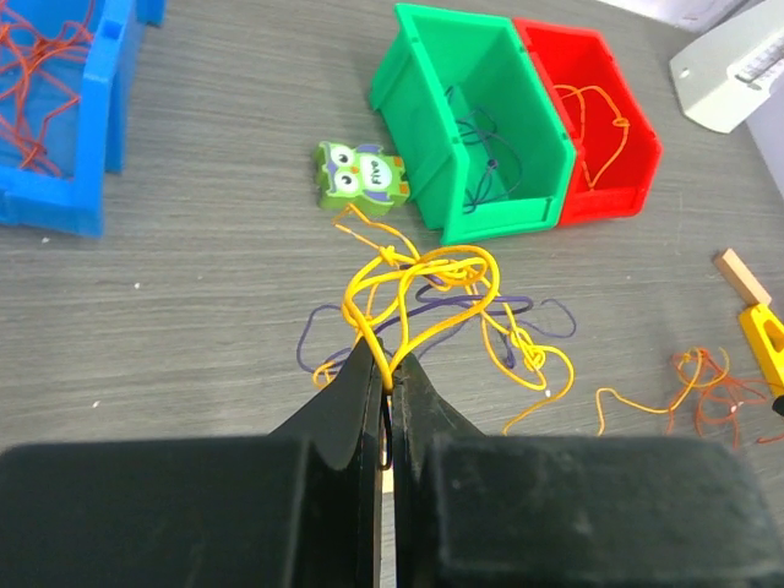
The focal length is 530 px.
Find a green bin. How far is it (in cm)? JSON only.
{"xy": [455, 74], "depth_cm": 48.3}
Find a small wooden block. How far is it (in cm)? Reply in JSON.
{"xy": [729, 263], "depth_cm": 58.3}
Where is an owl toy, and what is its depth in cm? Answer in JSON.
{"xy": [361, 174], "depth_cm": 40.0}
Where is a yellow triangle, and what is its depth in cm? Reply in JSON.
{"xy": [779, 352], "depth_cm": 55.9}
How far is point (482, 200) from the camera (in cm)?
46.7
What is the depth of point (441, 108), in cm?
37.4
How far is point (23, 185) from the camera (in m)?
0.258
